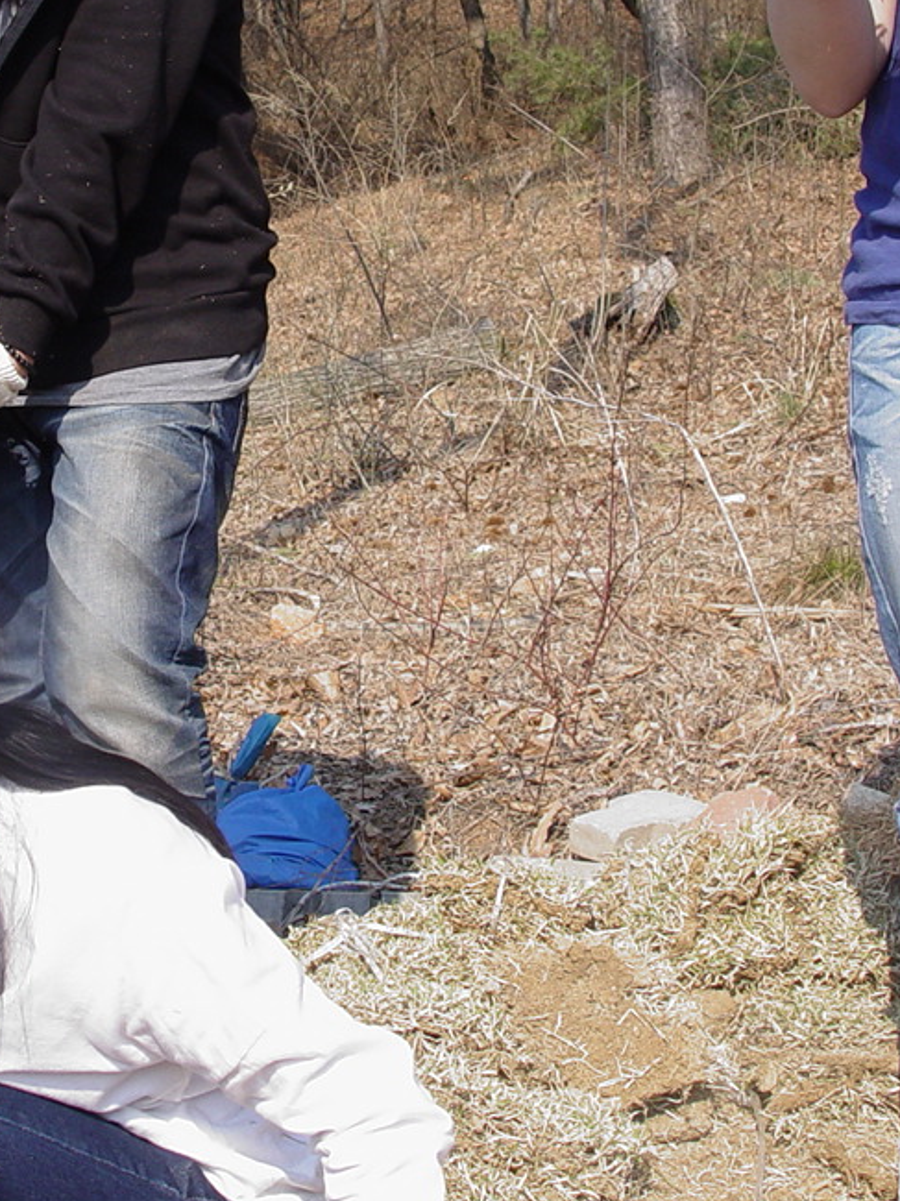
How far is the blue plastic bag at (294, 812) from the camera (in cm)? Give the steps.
Edge pixels: (260, 715), (346, 883)
Actual size ≈ 32.7 cm
Size in pixels = √((346 − 260)² + (883 − 715)²) = 189 px
Focal length ≈ 1860 px
Distance from the camera = focal length × actual size / size in pixels = 1860 × 32.7 / 189 = 321.8 cm
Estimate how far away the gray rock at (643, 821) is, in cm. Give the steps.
Edge pixels: (567, 846), (704, 803)
Actual size ≈ 25.1 cm
Size in pixels = √((704 − 567)² + (846 − 803)²) = 144 px
Distance from the camera = focal length × actual size / size in pixels = 1860 × 25.1 / 144 = 324.2 cm
